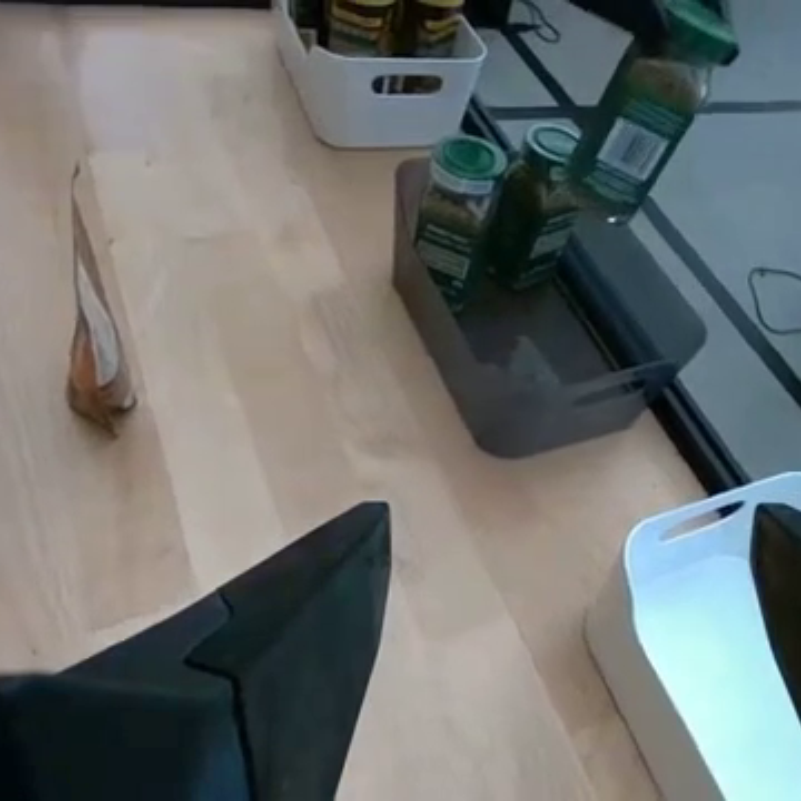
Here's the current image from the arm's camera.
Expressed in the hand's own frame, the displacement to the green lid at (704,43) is 0.084 m to the right, 0.096 m up and 0.277 m forward.
